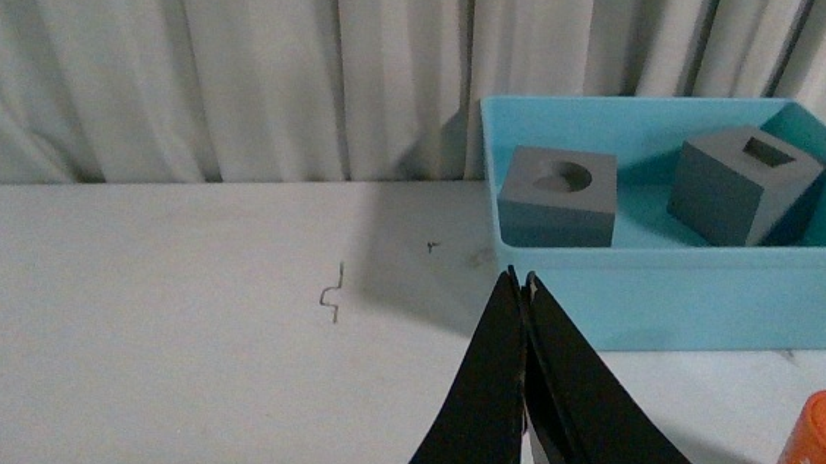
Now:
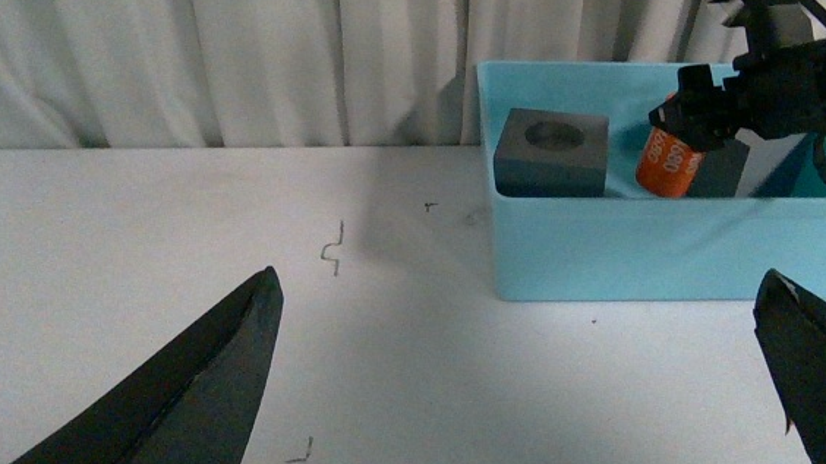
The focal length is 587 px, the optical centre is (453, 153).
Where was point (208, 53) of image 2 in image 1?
[206, 87]
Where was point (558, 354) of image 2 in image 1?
hidden
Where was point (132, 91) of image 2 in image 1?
[128, 125]
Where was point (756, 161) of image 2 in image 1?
[769, 204]
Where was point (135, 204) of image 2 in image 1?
[129, 242]
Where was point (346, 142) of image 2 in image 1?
[347, 177]
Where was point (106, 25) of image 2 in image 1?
[101, 60]
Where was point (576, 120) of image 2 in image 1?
[583, 159]
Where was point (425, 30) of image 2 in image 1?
[427, 63]
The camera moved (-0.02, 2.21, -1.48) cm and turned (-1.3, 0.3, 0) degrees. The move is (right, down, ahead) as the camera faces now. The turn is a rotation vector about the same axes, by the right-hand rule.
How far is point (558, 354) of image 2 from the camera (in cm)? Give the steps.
Match in image 1: hidden, so can't triangulate
Depth ≈ 40.4 cm
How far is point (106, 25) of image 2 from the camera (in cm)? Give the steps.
Match in image 1: (101, 60)
Lens distortion: small
Corrected for the turn = (101, 60) rotated by (1.3, -0.3, 0) degrees = (95, 46)
Disparity in y = 46 − 25 = 21 px
Pixels from centre = 46 − 153 = -107 px
Depth = (focal length × move down − pixels from centre × move ahead) ÷ disparity = (587 × 2.21 − (-107) × (-1.48)) ÷ 21 = (1297.27 − 158.36) ÷ 21 = 1138.91 ÷ 21 = 54.2 cm
